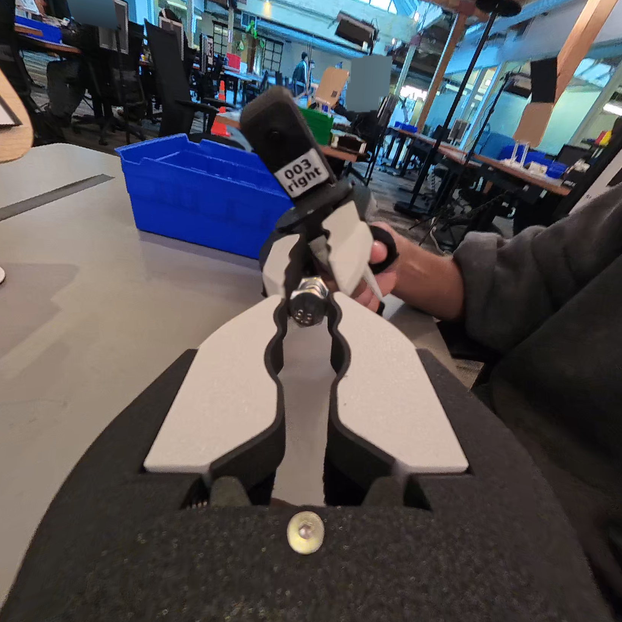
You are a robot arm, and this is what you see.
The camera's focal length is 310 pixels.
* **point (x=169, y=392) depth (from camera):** 7.8 cm
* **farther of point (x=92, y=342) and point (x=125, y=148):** Point (x=125, y=148)
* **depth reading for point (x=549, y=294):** 38.2 cm
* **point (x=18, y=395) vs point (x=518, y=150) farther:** Point (x=518, y=150)
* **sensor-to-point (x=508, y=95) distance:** 363.5 cm
